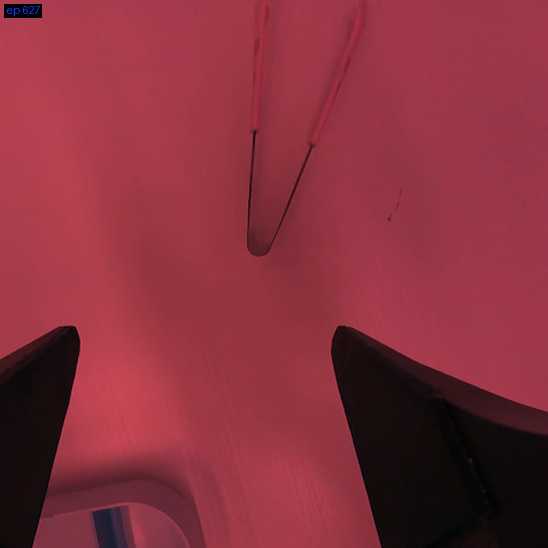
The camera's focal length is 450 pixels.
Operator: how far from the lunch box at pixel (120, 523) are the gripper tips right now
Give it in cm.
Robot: approx 23.4 centimeters
